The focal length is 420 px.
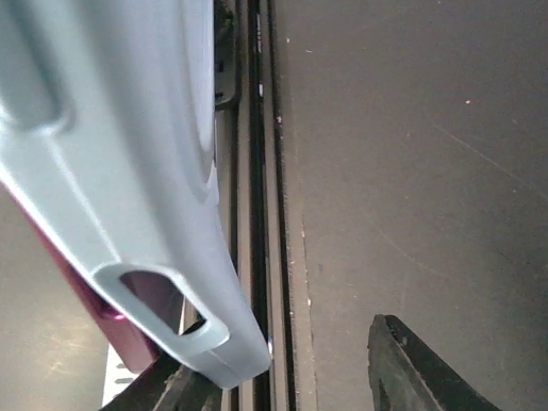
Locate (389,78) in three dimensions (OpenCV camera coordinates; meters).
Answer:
(0.096, -0.105, 0.338)

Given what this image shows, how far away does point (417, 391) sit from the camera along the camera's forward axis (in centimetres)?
7.3

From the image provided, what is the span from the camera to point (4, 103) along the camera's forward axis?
0.032m

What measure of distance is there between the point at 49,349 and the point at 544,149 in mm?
421

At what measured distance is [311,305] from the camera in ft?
0.966

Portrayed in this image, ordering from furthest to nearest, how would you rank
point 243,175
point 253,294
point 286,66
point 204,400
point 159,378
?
point 286,66
point 243,175
point 253,294
point 204,400
point 159,378

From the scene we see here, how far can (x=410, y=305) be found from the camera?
269mm

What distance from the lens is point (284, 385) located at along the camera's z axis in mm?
281

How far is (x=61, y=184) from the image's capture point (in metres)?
0.037

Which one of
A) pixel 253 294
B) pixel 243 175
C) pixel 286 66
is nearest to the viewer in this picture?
pixel 253 294

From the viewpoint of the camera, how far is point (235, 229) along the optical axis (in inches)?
13.38

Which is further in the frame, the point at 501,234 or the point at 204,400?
the point at 501,234

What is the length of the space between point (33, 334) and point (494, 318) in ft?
1.237

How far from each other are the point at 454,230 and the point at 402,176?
0.054 m

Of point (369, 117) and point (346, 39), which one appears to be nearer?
point (369, 117)

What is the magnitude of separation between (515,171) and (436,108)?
75 mm

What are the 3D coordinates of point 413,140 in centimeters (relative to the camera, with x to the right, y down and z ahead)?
(10.5, -4.9, 31.0)

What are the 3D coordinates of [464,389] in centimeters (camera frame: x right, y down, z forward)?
(3.0, 2.8, 6.4)

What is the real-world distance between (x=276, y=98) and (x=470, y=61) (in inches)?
6.48

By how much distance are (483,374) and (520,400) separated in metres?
0.022

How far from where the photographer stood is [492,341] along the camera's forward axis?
244 mm

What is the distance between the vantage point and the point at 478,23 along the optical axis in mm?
325
